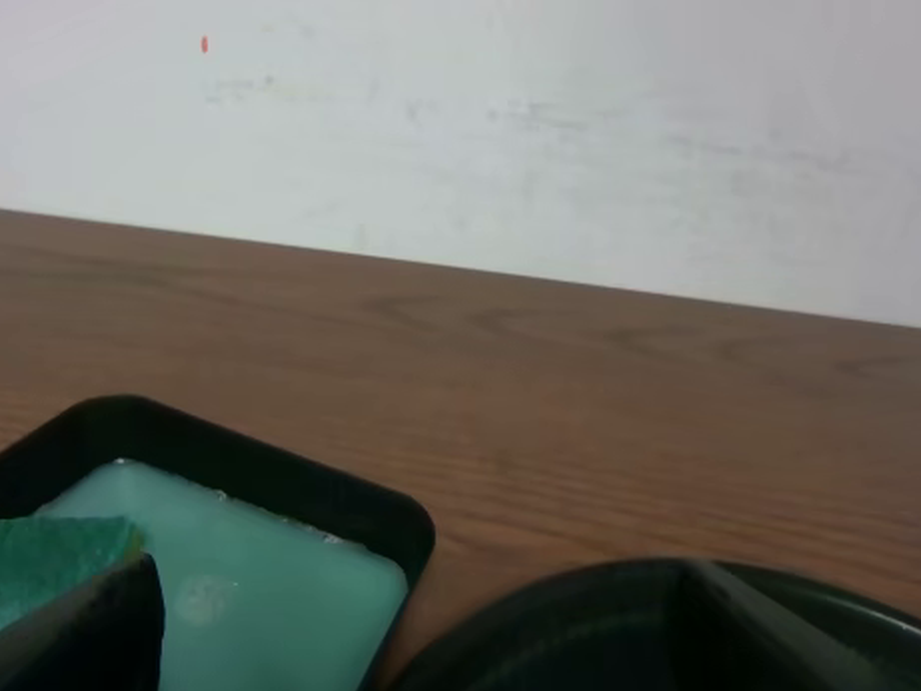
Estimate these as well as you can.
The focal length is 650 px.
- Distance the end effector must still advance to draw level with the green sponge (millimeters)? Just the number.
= 114
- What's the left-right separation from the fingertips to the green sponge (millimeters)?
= left 150
